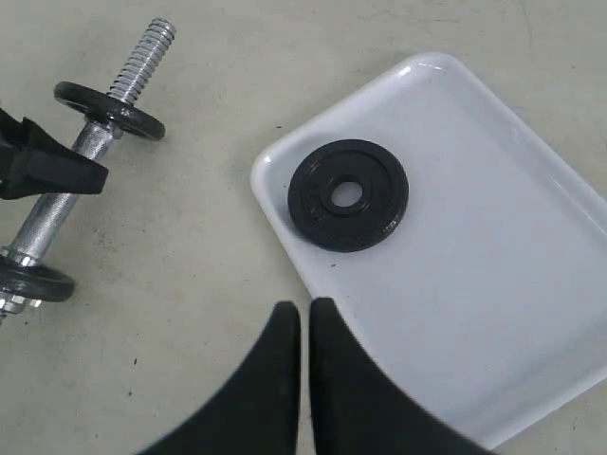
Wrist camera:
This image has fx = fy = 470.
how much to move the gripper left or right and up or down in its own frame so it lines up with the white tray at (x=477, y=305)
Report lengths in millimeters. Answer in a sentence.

The in-plane displacement from the gripper axis to the white tray at (x=477, y=305) amounts to 118 millimetres right and 96 millimetres down.

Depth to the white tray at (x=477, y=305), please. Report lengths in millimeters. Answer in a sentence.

The distance from the camera to the white tray is 309 millimetres.

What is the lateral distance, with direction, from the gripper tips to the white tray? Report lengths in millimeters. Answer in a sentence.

Laterally, the white tray lies away from the gripper tips by 118 millimetres right.

